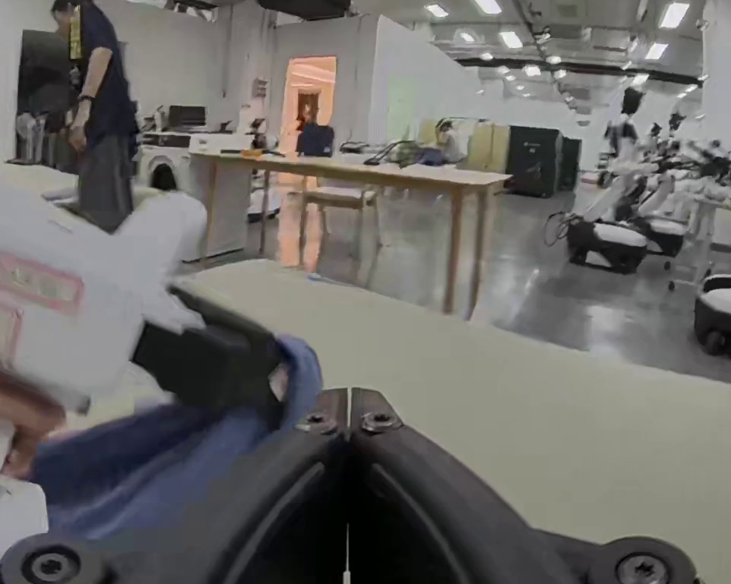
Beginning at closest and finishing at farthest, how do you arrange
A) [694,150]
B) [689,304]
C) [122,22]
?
1. [694,150]
2. [689,304]
3. [122,22]

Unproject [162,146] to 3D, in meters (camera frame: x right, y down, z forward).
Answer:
(-1.361, -0.930, 2.535)

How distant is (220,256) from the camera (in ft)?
9.44

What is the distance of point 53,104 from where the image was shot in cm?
519.8

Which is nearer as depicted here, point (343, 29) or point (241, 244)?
point (241, 244)

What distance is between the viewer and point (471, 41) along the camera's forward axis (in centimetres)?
760.7

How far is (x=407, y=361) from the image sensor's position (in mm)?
861

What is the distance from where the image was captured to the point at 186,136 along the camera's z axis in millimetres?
2470

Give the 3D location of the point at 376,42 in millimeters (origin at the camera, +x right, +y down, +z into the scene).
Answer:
(208, -4138, 6336)

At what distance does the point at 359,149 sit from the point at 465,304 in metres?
1.09

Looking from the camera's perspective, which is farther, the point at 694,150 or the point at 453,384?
the point at 694,150

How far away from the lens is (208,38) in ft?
21.77

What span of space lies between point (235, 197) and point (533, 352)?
241.6cm

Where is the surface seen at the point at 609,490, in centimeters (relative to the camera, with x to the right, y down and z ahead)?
(33.5, 29.1, 50.8)

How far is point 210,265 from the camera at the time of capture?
271.1 centimetres

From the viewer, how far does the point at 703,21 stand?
146.58 inches

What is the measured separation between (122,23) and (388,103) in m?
4.88

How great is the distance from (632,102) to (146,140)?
3872 millimetres

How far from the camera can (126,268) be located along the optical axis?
0.17 meters

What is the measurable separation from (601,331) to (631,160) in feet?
5.63

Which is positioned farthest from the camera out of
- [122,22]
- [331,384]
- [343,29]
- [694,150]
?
[343,29]

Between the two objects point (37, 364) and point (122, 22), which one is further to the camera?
point (122, 22)

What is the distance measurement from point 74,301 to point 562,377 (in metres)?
0.86
